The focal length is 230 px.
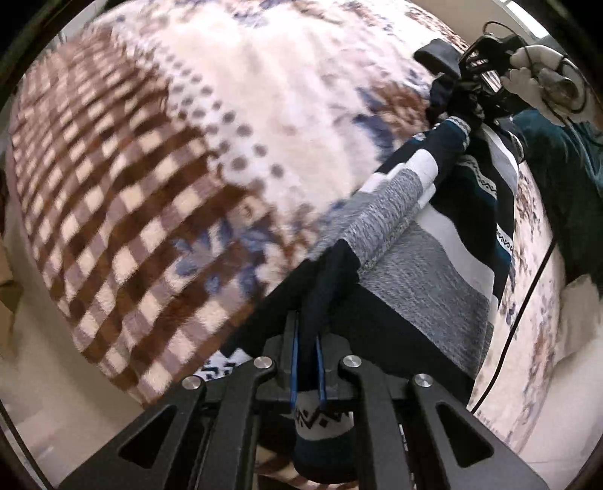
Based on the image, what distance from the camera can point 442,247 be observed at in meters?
0.16

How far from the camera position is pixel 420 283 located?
0.483ft

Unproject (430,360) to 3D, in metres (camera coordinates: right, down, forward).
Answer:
(0.091, 0.074, 0.134)

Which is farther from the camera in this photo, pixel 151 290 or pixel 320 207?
pixel 320 207

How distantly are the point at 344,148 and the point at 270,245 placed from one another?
101 millimetres

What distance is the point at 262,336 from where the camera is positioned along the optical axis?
0.381 ft

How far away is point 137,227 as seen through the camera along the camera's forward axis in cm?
11.6

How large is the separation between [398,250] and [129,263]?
0.18m

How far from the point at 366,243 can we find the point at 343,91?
0.17 m

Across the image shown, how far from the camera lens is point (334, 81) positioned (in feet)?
0.61

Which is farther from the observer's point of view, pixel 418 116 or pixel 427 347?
pixel 418 116

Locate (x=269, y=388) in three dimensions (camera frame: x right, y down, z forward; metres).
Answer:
(-0.011, 0.044, 0.068)

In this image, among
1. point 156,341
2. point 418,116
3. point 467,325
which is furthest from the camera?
point 418,116

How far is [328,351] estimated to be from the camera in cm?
8.4

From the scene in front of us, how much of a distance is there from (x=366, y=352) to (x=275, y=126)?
0.17 meters

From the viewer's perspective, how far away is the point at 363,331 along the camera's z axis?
13.0 cm

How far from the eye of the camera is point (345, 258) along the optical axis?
121 millimetres

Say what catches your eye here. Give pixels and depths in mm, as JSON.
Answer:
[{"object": "patterned blanket", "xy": [189, 151], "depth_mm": 132}, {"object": "sweater", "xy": [415, 234], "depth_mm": 157}]
